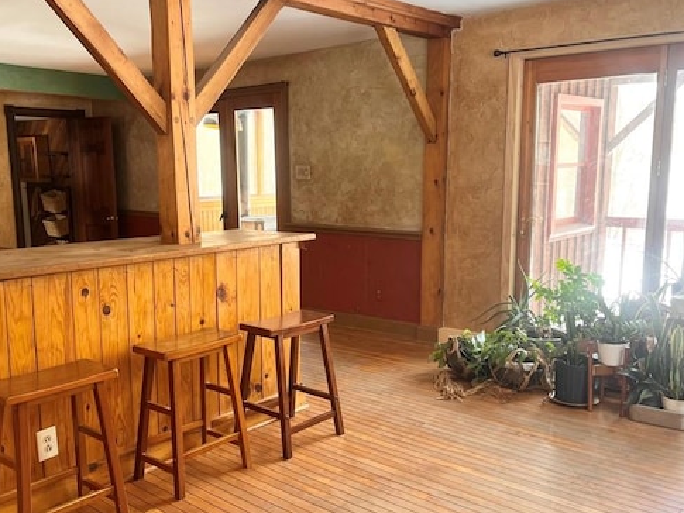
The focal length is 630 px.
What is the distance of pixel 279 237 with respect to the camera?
11.8 ft

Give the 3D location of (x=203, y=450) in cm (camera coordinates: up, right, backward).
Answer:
(-87, -62, -278)

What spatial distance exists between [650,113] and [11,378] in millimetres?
3985

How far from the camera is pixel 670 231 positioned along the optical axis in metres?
4.19

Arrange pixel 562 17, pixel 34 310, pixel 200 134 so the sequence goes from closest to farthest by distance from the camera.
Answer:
pixel 34 310, pixel 562 17, pixel 200 134

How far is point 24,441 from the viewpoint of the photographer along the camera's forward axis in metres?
2.18

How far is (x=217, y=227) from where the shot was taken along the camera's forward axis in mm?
7501

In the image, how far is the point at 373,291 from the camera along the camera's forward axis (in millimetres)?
5615

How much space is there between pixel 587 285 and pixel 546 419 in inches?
34.1

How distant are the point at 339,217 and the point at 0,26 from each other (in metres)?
3.11

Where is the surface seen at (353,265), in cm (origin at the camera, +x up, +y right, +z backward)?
(-9, 10, -574)

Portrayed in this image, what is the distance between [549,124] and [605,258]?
104 cm

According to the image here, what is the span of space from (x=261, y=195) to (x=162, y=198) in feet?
16.3

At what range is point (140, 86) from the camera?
2992mm

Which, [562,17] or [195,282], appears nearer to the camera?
[195,282]

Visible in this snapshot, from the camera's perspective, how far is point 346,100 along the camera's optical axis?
221 inches

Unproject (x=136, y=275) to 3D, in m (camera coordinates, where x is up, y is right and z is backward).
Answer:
(-0.09, -0.95, -2.87)

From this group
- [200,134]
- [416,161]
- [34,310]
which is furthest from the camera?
[200,134]

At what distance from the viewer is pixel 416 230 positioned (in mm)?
5275

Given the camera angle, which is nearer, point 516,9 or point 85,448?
point 85,448

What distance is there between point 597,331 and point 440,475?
1459 mm

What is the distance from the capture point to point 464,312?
506 centimetres

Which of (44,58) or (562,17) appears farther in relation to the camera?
(44,58)
